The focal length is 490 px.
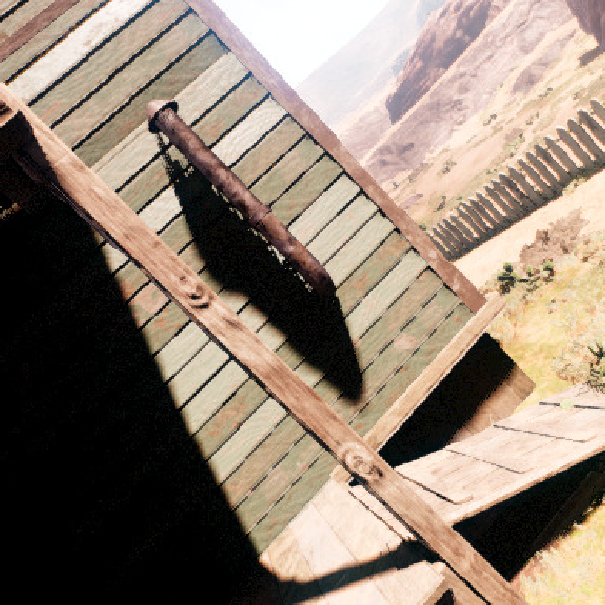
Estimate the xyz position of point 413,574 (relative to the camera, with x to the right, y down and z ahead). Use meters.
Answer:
(0.51, 1.26, 2.13)

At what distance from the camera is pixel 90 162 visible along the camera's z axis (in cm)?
394

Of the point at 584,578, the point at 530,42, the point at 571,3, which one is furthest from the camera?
the point at 530,42

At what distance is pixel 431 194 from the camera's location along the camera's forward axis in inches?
1085

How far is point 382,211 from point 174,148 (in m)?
1.75

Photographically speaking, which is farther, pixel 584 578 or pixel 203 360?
pixel 203 360

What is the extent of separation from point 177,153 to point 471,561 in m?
3.51

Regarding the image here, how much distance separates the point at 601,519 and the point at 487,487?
71 cm

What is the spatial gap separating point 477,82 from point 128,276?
45.8m

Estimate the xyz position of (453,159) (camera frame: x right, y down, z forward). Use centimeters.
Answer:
(901, -833, 3042)

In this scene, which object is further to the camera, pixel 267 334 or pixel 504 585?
pixel 267 334

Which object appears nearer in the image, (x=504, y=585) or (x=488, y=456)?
(x=504, y=585)

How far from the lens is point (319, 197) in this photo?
4.23 metres

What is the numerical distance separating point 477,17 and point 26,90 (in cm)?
5201

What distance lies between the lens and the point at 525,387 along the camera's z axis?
444 cm

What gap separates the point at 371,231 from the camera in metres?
4.27

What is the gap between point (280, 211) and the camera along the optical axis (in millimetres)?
4146

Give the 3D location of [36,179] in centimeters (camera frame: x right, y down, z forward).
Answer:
(-148, -67, 290)

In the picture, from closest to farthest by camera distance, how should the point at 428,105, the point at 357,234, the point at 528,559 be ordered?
the point at 528,559
the point at 357,234
the point at 428,105

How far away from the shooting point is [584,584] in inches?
95.6

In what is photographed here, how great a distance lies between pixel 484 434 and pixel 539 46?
4460 cm

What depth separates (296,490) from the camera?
384cm

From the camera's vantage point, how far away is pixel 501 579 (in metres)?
2.14
